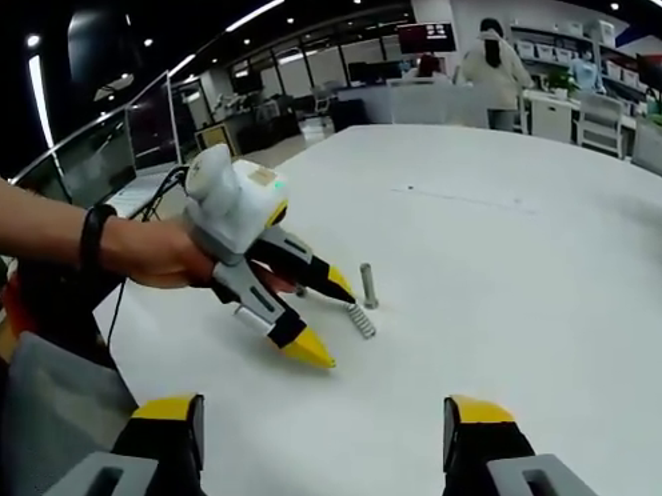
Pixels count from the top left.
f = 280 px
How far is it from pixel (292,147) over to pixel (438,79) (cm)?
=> 289.5 centimetres
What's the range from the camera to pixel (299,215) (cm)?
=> 55.2 centimetres
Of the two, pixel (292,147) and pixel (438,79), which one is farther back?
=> pixel (292,147)
